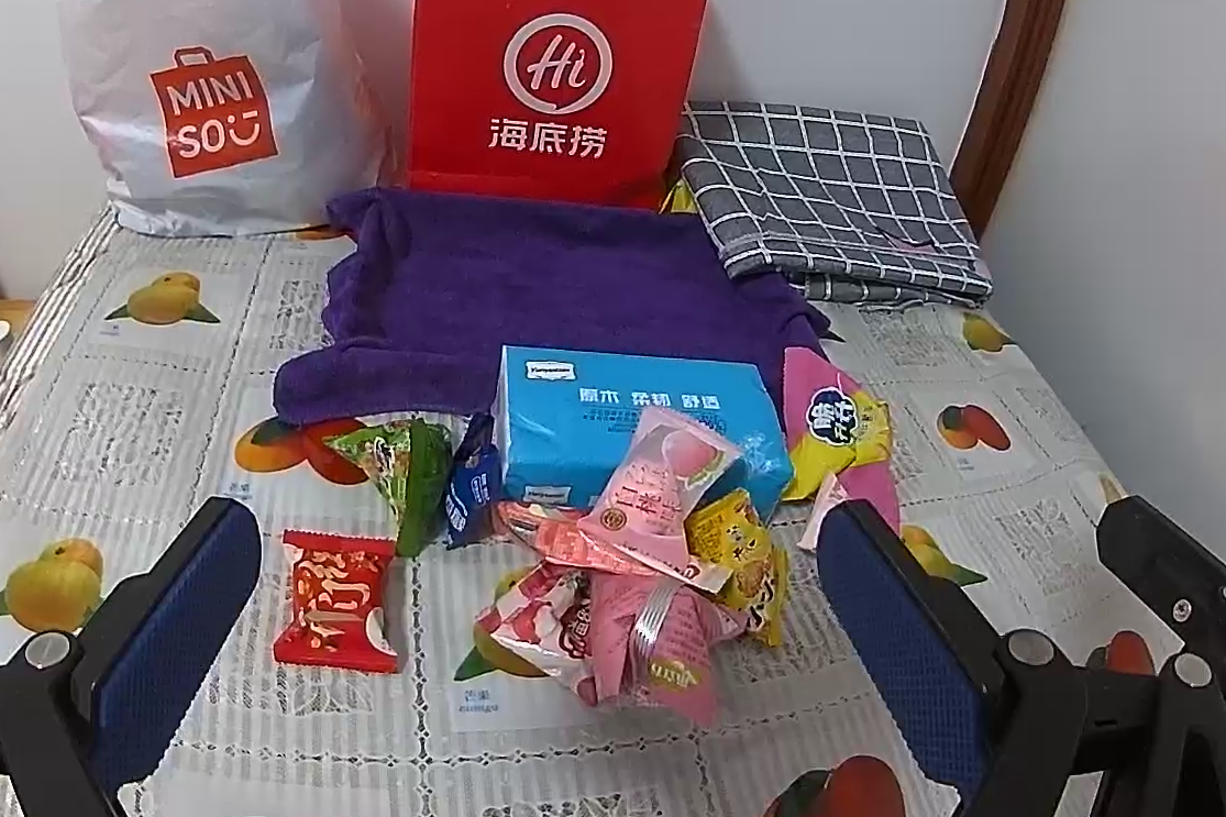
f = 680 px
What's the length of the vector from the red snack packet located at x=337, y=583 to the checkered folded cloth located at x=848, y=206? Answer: 57.7 centimeters.
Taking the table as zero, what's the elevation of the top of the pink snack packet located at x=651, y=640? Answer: 7.3 centimeters.
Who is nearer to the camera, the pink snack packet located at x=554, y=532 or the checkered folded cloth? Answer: The pink snack packet.
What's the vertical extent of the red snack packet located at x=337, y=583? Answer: 2.1 centimeters.
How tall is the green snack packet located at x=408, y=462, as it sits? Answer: 6.0 centimeters.
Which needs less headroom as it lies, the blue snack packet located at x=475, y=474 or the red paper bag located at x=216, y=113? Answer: The blue snack packet.
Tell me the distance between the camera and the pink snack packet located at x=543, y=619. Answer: 28.5 centimeters.
